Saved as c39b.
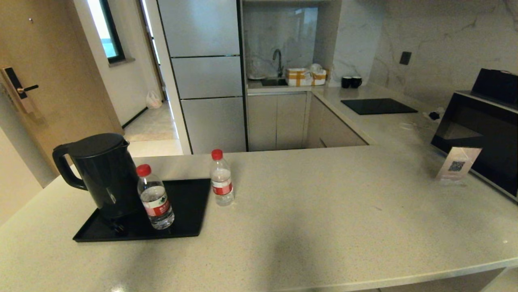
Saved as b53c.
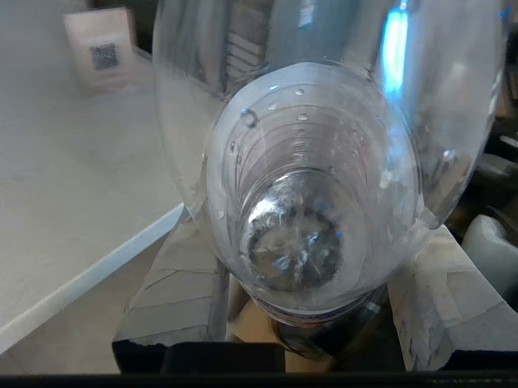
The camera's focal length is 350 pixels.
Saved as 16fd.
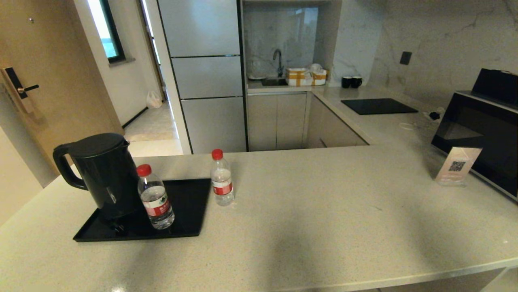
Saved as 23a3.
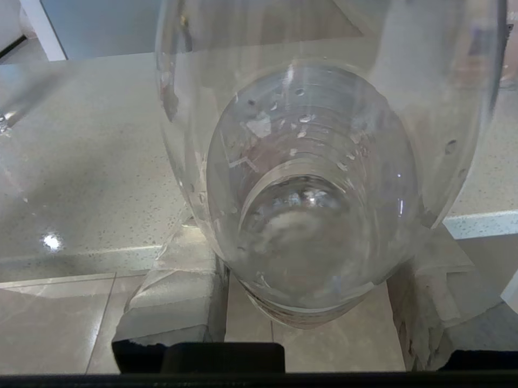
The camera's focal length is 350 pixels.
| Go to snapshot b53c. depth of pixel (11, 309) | 347 mm |
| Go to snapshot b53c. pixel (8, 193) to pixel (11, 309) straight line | 151 mm |
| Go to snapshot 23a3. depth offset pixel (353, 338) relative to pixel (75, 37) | -733 mm |
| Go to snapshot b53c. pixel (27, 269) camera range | 374 mm |
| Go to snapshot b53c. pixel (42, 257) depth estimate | 386 mm |
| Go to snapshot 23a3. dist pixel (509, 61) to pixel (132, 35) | 1750 mm |
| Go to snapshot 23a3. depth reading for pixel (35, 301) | 1230 mm |
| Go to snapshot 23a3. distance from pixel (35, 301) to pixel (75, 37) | 1304 mm |
